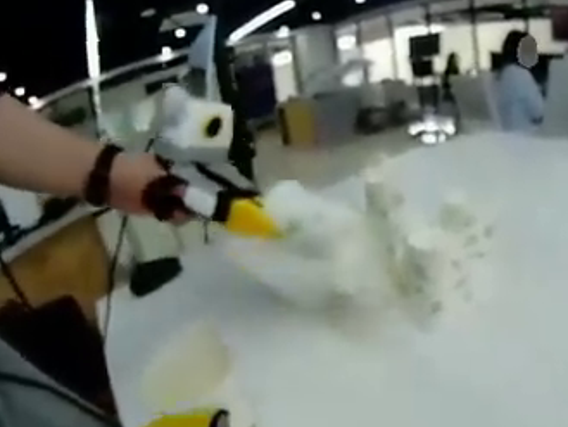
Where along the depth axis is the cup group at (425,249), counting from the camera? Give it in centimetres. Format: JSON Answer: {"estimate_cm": 29.3}
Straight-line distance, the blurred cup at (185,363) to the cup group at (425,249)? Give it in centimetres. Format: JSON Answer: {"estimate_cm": 21.3}
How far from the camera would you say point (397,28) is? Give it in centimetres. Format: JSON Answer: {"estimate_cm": 466.4}
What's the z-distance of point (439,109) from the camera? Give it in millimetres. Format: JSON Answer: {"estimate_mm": 4478}
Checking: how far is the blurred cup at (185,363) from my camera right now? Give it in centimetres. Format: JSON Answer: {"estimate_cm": 23.6}
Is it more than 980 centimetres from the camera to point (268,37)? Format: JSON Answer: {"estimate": false}
